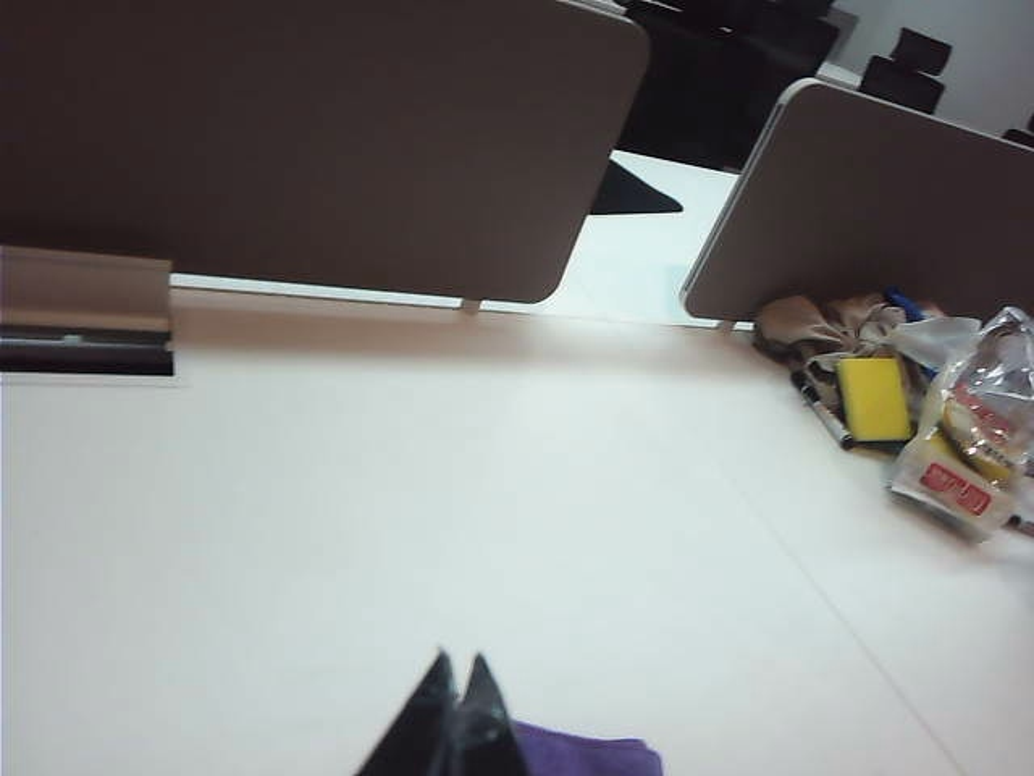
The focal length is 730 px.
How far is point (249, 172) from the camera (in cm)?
65.5
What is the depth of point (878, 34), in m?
3.233
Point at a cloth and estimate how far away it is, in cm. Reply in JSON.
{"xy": [554, 744], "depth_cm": 45.1}
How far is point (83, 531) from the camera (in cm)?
48.0
